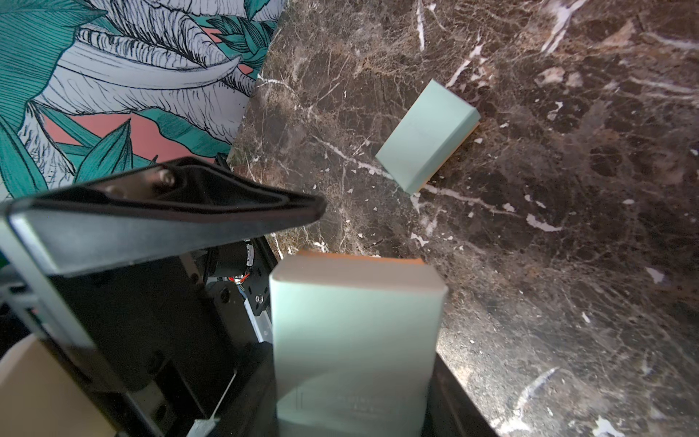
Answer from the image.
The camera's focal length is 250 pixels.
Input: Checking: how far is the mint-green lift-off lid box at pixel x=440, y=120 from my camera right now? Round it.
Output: 0.21m
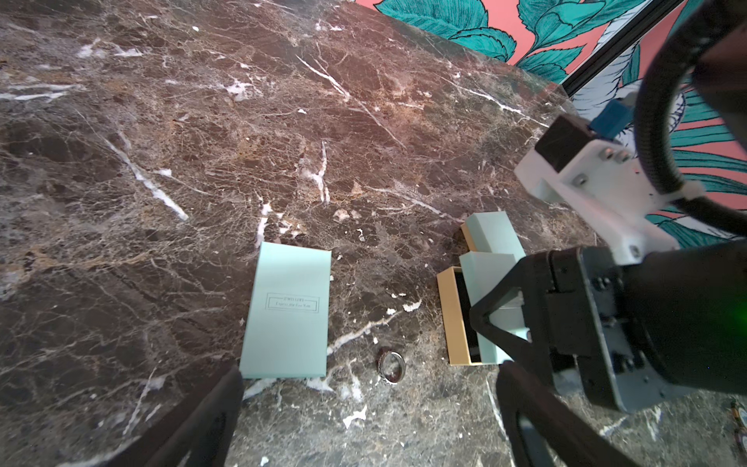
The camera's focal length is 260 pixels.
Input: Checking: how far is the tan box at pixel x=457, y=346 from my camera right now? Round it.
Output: 0.23m
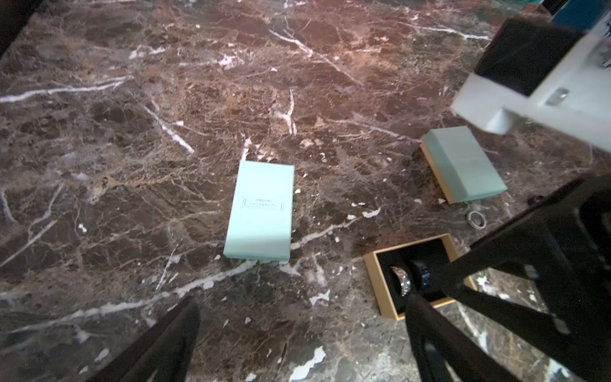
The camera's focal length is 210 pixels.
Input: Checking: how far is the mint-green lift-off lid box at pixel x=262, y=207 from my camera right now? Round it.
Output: 0.18m
